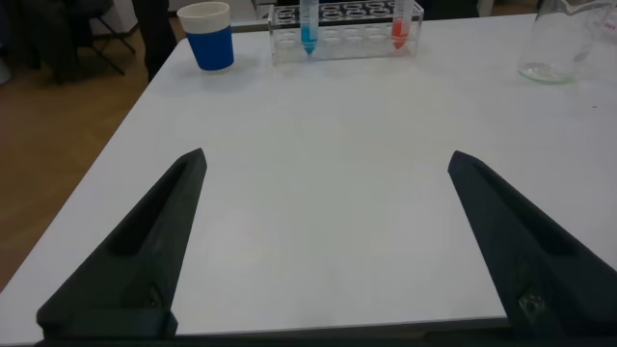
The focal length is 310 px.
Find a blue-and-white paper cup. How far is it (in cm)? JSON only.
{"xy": [204, 17], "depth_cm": 43.8}
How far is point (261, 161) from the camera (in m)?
0.343
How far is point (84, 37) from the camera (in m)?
2.294
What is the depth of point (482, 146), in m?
0.341
